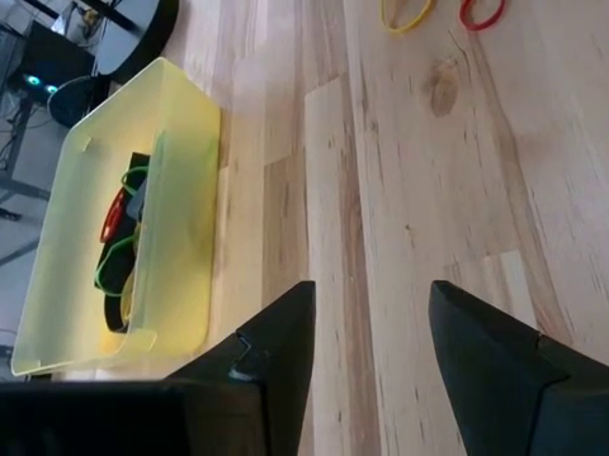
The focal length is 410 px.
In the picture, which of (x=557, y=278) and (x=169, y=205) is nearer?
(x=557, y=278)

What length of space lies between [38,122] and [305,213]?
3785mm

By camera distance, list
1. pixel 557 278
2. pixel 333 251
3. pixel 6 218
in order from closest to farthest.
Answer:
pixel 557 278
pixel 333 251
pixel 6 218

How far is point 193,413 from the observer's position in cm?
3.6

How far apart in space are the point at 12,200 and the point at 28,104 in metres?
0.783

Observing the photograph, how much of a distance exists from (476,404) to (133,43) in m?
0.594

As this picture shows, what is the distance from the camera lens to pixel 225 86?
1.377 feet

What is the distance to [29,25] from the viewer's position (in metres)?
3.126

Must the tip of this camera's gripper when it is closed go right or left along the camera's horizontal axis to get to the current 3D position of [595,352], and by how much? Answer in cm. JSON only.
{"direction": "right", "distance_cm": 10.3}

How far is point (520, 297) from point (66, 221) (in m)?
0.442

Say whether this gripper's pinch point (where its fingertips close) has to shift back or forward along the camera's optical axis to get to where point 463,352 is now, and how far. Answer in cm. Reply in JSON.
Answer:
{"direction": "back", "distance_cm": 2.7}

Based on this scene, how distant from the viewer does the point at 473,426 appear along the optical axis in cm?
7.7

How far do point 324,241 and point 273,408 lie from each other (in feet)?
0.709

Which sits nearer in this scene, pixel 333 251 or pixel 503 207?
pixel 503 207

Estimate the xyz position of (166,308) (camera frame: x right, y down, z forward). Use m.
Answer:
(-0.097, 0.057, 0.301)

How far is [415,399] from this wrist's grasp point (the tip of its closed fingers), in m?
0.125

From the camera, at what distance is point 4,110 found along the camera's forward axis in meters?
3.254

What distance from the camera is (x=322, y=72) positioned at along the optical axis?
329 millimetres

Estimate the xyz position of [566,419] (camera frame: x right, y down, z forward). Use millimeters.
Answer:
(35, 25, 51)

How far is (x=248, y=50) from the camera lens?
0.412m

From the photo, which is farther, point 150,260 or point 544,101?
point 150,260

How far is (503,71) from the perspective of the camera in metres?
0.227

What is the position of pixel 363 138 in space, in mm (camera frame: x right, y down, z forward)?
(41, -62, 281)

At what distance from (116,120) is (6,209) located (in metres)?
3.753

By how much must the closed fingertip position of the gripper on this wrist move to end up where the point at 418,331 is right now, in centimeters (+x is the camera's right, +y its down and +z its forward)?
(4.1, 3.6, 10.8)

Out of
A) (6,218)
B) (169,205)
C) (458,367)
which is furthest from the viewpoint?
(6,218)

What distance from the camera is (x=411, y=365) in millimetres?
213
